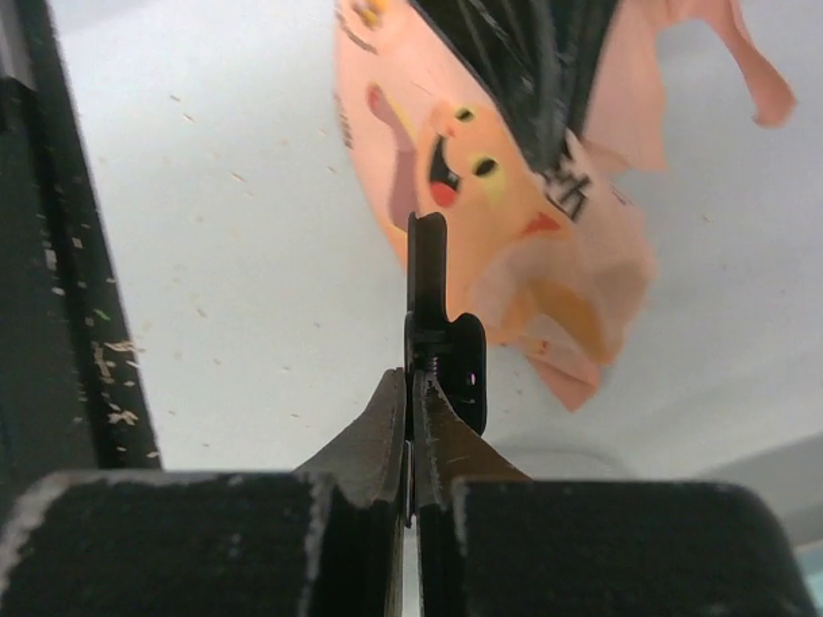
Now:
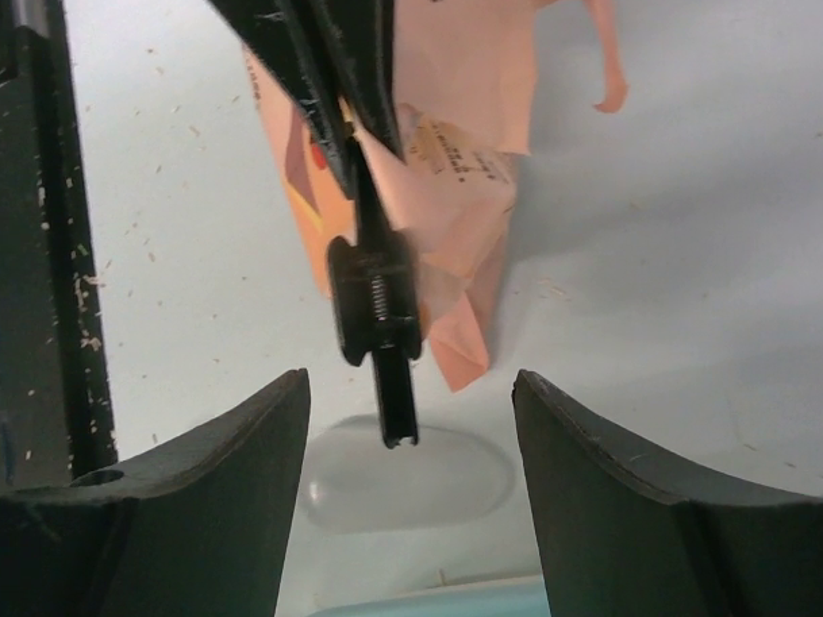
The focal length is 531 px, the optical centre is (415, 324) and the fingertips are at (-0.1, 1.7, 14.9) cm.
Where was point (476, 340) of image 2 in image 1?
[584, 361]
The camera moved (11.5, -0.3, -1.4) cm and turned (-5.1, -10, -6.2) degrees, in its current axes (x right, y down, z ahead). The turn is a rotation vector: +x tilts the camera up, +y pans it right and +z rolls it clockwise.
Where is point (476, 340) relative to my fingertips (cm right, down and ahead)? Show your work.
In image 1: (584, 361)
Lens distortion: small
Without the rotation = (584, 361) rotated by (5.1, 10, 6.2) degrees = (689, 339)
Shift in x = 689 - 476 = 213 px
Pixels from centre = 689 - 415 = 274 px
Depth = (focal length * move right - pixels from centre * move ahead) / shift = (531 * 11.5 - 274 * (-1.4)) / 213 = (6106.5 - (-383.6)) / 213 = 6490.1 / 213 = 30.5 cm
Right of the camera = (x - centre x) * depth / focal length = (476 - 415) * 30.5 / 531 = 3.5 cm
Down from the camera = (y - centre y) * depth / focal length = (340 - 324) * 30.5 / 531 = 0.9 cm
From the fingertips = (right, down, depth) - fingertips = (3.5, 0.9, 30.5) - (-0.1, 1.7, 14.9) = (3.6, -0.8, 15.6) cm
Would the fingertips close on that exact spot? no
